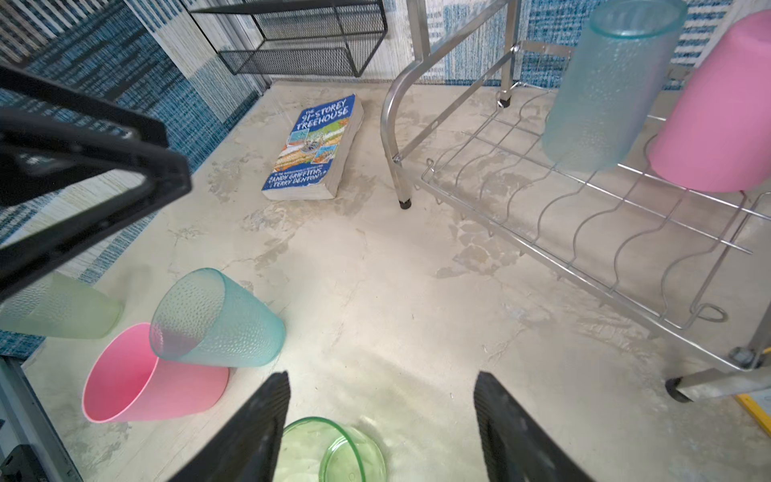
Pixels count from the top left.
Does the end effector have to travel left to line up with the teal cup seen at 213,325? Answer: Yes.
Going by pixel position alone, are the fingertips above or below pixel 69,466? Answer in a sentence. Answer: The fingertips appear above pixel 69,466 in the 2D image.
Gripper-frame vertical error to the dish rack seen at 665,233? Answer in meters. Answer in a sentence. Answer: The up/down offset of the dish rack seen at 665,233 from the tool axis, in the tool frame, is 0.034 metres down.
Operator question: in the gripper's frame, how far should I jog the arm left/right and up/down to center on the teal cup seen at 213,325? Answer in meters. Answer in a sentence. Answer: Aligning the claw with the teal cup seen at 213,325 in the gripper's frame takes 0.140 metres to the left and 0.077 metres down.
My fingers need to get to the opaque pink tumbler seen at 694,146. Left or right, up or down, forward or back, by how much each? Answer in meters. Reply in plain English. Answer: Estimate: 0.260 metres to the right, 0.050 metres up and 0.165 metres forward.
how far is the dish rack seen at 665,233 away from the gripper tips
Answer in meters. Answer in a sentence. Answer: It's 0.350 metres.
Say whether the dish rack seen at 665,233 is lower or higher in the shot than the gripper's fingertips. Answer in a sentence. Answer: The dish rack seen at 665,233 is higher in the shot.
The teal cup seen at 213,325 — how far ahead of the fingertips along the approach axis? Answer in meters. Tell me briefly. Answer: Looks like 0.113 metres.
